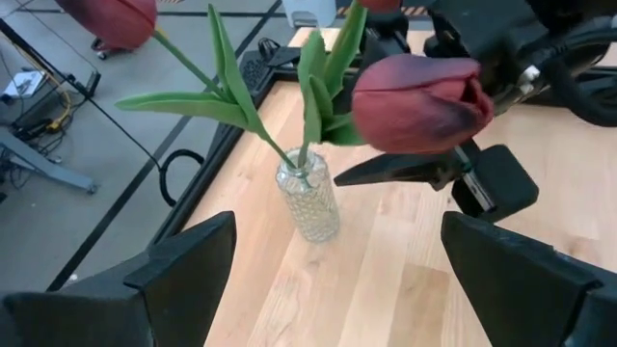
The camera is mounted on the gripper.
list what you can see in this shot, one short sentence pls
Dark red tulips with green leaves in a textured clear vase, a wooden tabletop, black gripper parts, cables and a grey floor.
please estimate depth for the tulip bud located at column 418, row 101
9.4 cm.
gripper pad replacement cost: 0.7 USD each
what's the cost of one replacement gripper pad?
It's 0.7 USD each.
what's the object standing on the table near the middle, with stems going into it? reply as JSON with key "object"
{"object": "textured clear vase"}
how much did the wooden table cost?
Can't tell the table's price from a photo.
